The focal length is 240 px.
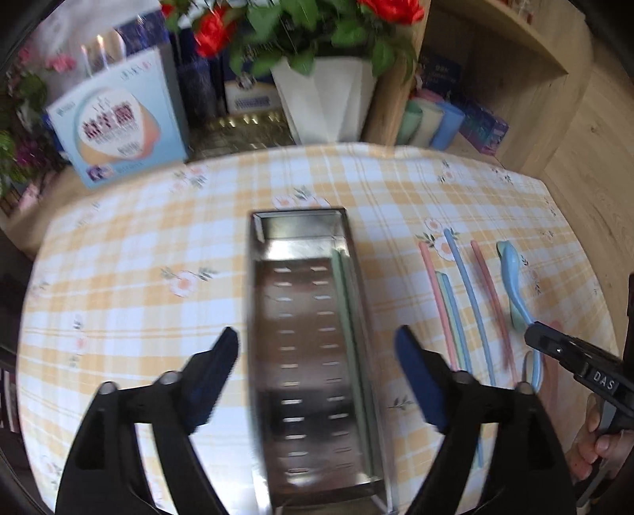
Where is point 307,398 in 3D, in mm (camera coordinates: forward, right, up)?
(180, -7, -112)

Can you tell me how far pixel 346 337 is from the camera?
20.9 cm

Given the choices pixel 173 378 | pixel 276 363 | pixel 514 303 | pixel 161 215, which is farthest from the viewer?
pixel 161 215

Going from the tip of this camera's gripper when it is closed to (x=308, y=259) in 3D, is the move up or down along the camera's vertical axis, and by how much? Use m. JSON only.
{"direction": "up", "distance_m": 0.039}

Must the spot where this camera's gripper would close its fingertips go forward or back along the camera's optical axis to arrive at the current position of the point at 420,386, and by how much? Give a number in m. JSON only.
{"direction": "back", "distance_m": 0.054}

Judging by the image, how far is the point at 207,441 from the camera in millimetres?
151

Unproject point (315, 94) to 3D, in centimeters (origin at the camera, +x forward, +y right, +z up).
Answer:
(27.1, 0.0, 22.8)

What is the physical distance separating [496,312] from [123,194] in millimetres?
566

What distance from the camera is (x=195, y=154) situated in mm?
389

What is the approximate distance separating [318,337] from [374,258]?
10.6 cm

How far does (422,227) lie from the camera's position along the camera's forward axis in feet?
0.949

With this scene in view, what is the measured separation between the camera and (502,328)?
0.219m

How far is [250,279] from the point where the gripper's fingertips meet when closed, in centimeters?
8.4

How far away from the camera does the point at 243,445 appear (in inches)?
6.06

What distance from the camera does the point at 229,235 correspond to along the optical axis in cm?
26.4

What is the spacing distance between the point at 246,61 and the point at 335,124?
0.538ft

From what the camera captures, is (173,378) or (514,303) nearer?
(173,378)

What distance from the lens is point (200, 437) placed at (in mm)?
152

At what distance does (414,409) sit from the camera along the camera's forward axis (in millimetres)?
176

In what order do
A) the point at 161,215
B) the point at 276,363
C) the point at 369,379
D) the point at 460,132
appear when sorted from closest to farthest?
1. the point at 369,379
2. the point at 276,363
3. the point at 161,215
4. the point at 460,132

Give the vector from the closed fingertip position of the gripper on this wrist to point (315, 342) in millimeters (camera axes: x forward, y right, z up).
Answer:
(76, 0, -35)

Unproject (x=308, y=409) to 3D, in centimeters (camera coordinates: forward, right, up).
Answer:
(17.5, -0.6, -12.0)

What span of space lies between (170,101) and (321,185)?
0.975 ft

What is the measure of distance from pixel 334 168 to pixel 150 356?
1.069 feet

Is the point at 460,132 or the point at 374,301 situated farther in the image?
the point at 460,132

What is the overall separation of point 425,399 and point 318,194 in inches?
10.78

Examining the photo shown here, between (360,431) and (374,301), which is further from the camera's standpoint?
(374,301)
